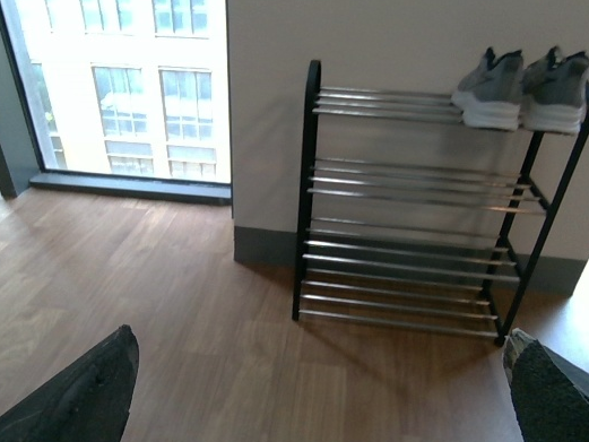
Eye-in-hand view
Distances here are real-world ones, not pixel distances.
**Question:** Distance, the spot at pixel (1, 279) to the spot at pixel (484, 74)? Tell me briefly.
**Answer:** About 117.3 cm, straight-line.

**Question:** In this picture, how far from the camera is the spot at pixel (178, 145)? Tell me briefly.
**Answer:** It's roughly 171.2 cm from the lens.

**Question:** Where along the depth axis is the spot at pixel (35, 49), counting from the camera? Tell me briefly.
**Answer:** About 158.2 cm.

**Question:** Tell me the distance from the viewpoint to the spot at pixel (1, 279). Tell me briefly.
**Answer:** 110.6 cm.

